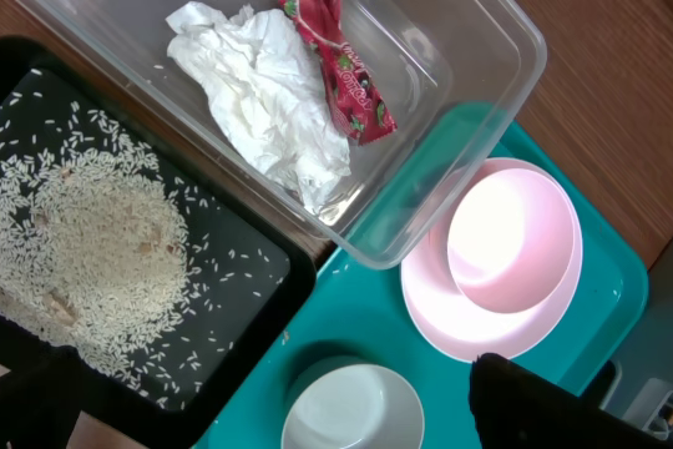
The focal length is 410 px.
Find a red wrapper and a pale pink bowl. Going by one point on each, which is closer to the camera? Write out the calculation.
Red wrapper: pixel (359, 111), depth ~ 28.8 cm
Pale pink bowl: pixel (511, 228), depth ~ 37.9 cm
Depths: 28.8 < 37.9
Closer to the camera: red wrapper
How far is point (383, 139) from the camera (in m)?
0.341
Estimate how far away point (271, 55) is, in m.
0.289
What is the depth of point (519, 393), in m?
0.077
